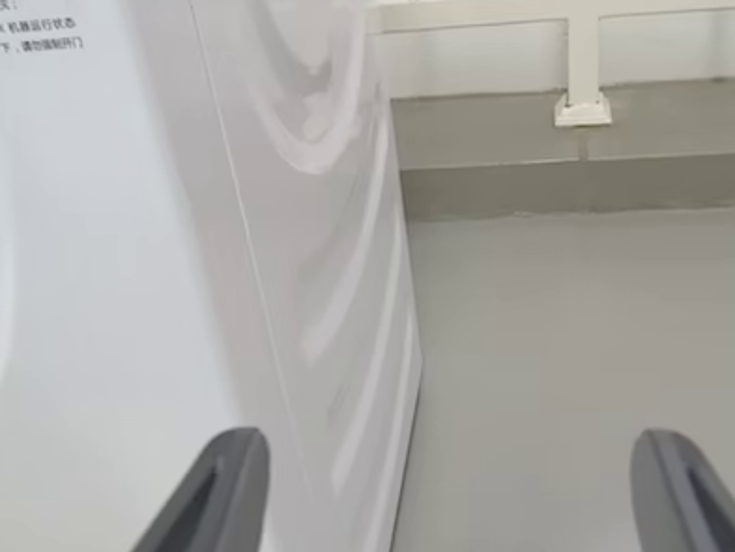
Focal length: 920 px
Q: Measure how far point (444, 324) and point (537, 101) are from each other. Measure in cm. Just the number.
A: 50.2
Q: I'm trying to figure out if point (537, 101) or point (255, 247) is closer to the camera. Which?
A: point (255, 247)
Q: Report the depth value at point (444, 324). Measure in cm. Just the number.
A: 103.2
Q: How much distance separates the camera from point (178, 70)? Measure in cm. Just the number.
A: 35.4
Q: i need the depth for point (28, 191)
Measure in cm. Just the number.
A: 35.7
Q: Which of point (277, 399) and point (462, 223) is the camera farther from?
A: point (462, 223)
